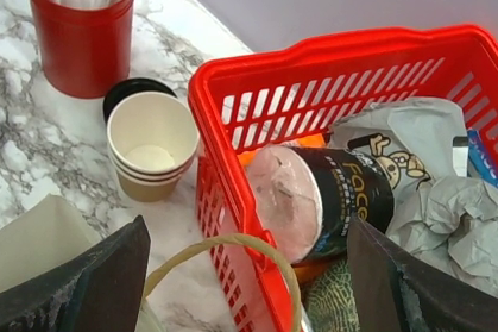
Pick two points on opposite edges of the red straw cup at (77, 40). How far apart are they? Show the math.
Actual span ≈ 9.6 cm
Endpoints: (38, 38), (130, 44)
Span in the image = √((130 - 38)² + (44 - 38)²) = 92 px
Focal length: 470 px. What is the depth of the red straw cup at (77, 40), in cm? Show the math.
Distance = focal length · actual span / span in the image = 470 · 9.6 / 92 = 49.0 cm
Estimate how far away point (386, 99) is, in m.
0.51
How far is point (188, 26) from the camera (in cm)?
67.3
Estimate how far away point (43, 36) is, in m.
0.50
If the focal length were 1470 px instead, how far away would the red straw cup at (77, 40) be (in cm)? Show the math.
Distance = focal length · actual span / span in the image = 1470 · 9.6 / 92 = 153.4 cm
